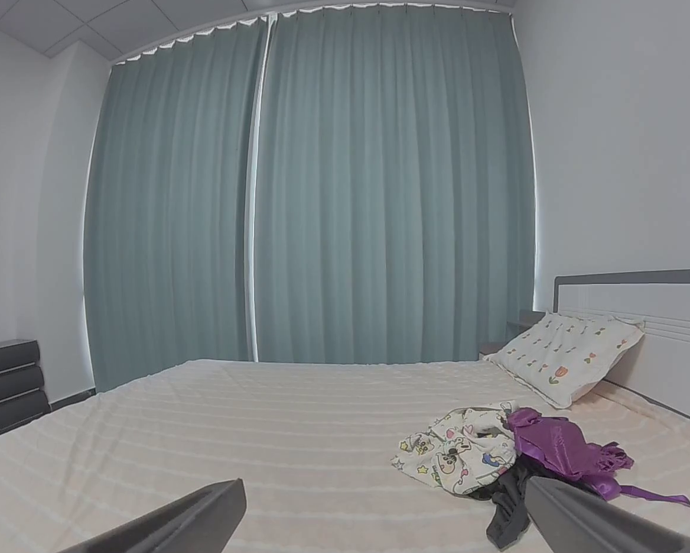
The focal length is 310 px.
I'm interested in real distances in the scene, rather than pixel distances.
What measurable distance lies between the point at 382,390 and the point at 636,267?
42.10 inches

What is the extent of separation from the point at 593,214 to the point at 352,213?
4.278 feet

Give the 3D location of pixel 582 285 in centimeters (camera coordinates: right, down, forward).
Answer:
(106.4, 0.0, 114.7)

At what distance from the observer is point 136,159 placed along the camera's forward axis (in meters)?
2.138

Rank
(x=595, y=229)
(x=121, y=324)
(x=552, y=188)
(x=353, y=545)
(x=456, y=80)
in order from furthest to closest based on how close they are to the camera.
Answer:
(x=121, y=324) > (x=456, y=80) > (x=552, y=188) > (x=595, y=229) > (x=353, y=545)

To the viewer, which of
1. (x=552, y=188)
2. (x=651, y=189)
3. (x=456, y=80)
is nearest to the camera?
(x=651, y=189)

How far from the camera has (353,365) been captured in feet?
4.867

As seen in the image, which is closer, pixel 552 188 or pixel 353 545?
pixel 353 545

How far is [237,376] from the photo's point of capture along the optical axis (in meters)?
1.299

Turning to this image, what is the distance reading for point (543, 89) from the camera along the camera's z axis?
152.3 cm

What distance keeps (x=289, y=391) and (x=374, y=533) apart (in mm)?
779

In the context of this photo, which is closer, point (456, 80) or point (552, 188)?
point (552, 188)

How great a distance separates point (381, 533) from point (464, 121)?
84.77 inches

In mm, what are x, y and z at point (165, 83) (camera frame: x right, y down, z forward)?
(-1439, -1575, 2145)

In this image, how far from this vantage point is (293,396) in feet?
3.360

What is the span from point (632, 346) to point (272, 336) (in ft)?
6.175

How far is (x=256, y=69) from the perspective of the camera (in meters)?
2.037

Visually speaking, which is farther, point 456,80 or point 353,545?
point 456,80

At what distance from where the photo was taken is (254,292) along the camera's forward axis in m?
1.942

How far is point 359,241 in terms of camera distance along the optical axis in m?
1.879

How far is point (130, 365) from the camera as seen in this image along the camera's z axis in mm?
2094

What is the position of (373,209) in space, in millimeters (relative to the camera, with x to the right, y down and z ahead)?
(169, -412, 1876)

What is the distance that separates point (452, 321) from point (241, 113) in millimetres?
1982
